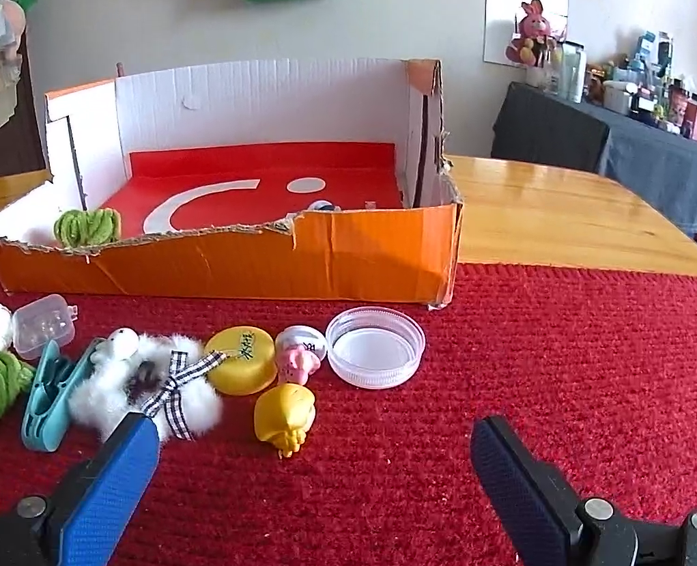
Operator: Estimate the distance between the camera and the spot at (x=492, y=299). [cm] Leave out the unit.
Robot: 21.9
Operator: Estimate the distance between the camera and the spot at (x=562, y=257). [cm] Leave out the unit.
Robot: 27.6
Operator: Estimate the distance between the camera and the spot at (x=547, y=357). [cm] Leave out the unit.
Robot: 17.9
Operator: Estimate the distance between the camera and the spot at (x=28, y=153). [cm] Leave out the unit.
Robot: 127.8
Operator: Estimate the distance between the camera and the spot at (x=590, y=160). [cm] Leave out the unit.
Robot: 73.6
